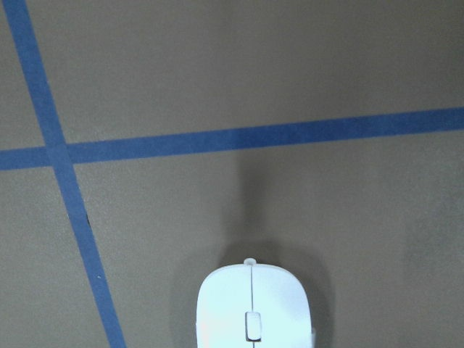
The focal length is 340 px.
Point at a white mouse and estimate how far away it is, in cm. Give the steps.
Pixel: (251, 304)
Endpoints: (197, 303), (307, 303)
Size in the image = 307 - 197 = 110 px
Actual size ≈ 5.2 cm
Distance = focal length * actual size / size in the image = 340 * 5.2 / 110 = 16.1 cm
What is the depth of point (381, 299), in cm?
18.5
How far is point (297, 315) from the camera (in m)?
0.158
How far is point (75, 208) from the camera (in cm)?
17.3
